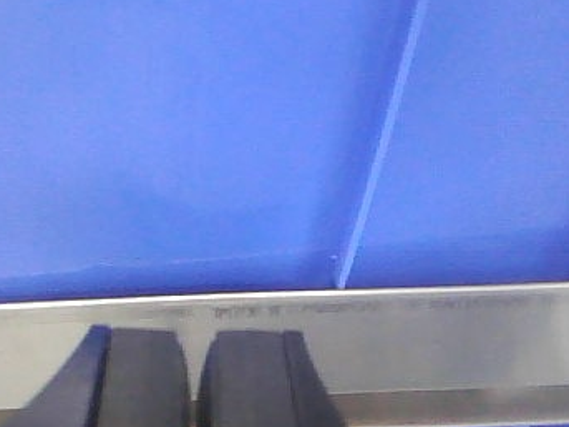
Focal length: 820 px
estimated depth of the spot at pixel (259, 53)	23 cm
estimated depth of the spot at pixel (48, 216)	25 cm
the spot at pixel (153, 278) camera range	27 cm
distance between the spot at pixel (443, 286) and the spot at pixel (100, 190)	14 cm
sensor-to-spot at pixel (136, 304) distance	27 cm
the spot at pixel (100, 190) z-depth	25 cm
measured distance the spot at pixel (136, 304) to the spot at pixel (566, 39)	16 cm
